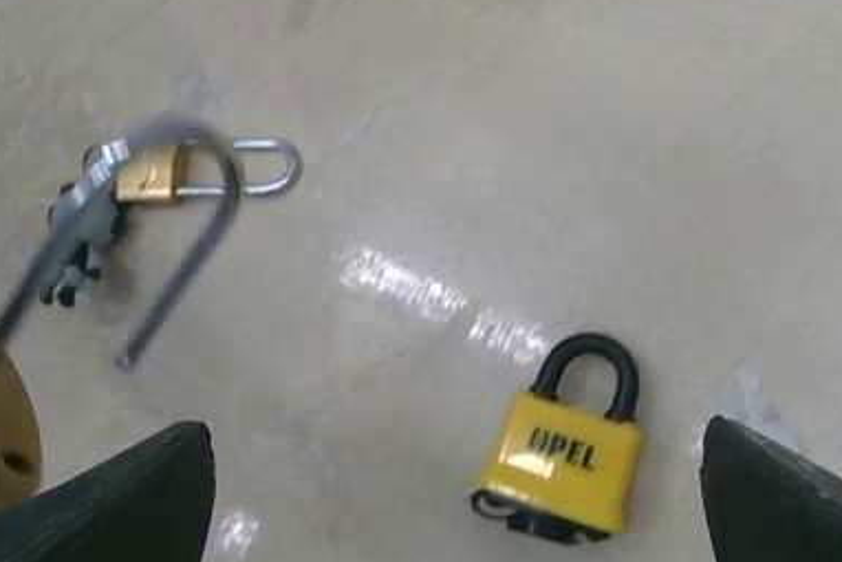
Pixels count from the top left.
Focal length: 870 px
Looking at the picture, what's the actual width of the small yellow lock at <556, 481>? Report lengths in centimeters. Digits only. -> 4.3
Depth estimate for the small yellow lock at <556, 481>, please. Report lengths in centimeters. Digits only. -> 27.3
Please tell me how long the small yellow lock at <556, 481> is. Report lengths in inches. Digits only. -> 2.8
